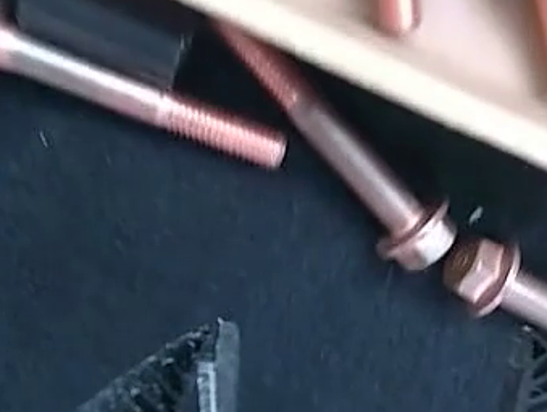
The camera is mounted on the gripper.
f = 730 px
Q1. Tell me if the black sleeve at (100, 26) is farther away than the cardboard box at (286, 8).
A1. Yes.

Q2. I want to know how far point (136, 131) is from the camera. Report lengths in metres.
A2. Approx. 0.17 meters.

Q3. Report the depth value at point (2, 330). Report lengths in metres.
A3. Approx. 0.19 meters.

